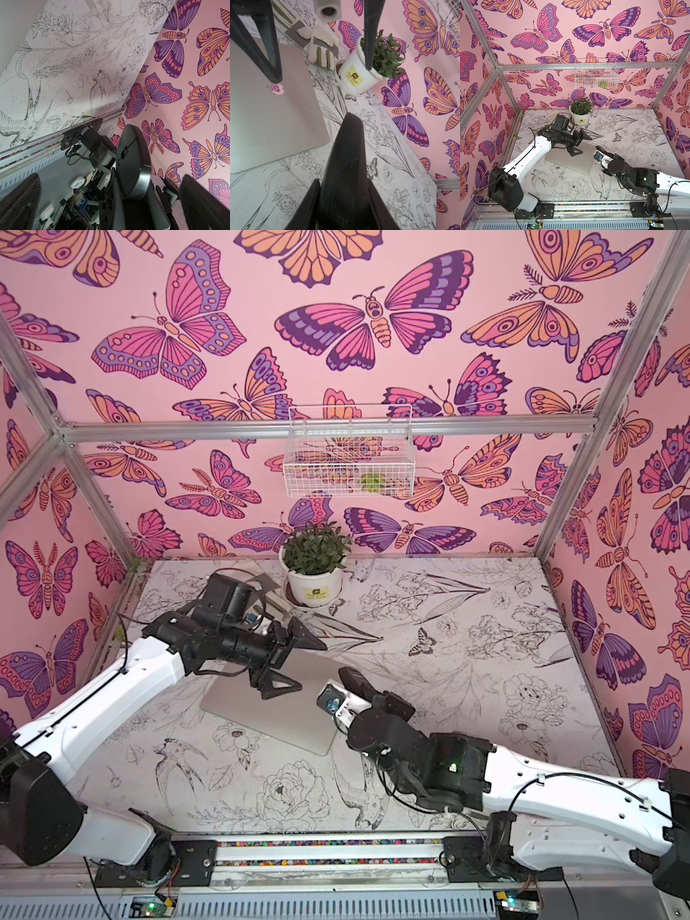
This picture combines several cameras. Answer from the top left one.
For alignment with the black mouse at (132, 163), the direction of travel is right.
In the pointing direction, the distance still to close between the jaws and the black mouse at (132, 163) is 1.8 inches.
